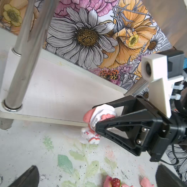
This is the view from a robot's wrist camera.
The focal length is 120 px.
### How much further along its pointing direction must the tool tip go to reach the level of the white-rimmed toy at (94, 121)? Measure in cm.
That'd be 8.6 cm.

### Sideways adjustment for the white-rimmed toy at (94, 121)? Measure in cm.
Approximately 0.4 cm left.

